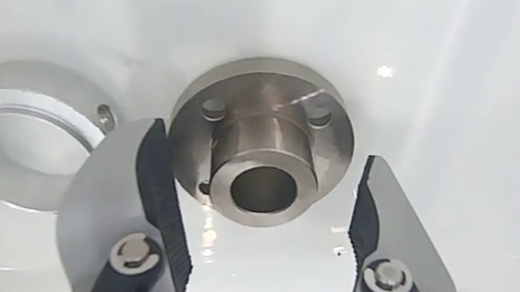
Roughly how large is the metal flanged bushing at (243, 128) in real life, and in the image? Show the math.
Physical size ~ 5.2 cm
Endpoints: (184, 93), (336, 184)
Apparent size = sqrt((336 - 184)**2 + (184 - 93)**2) = 177 px
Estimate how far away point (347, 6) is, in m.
0.12
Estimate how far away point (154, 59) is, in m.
0.12
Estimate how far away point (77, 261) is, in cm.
9.1
